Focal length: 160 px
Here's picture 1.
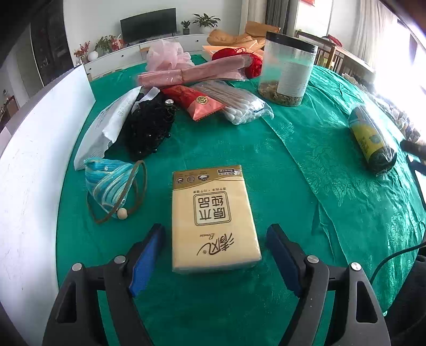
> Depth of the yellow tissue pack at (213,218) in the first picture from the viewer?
3.9 inches
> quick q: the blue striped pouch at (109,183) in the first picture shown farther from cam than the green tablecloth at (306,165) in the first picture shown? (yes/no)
No
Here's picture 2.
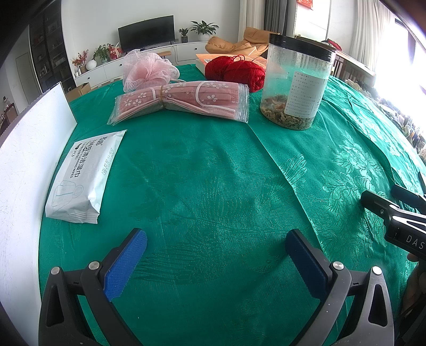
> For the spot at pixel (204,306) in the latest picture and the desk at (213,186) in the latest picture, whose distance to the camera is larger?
The desk at (213,186) in the latest picture
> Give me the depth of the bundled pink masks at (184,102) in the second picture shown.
7.5 inches
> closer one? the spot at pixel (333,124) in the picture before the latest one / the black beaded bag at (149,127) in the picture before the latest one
The black beaded bag at (149,127) in the picture before the latest one
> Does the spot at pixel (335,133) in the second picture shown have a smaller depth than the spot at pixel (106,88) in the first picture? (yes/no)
Yes
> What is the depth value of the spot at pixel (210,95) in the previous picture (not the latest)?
7.7 inches
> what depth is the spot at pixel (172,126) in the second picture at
7.4 inches
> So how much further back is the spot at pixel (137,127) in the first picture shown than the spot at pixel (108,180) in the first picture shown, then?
1.3 inches
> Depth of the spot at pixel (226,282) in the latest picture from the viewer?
3.7 inches
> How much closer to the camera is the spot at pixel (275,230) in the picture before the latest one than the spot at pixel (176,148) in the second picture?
2.6 inches
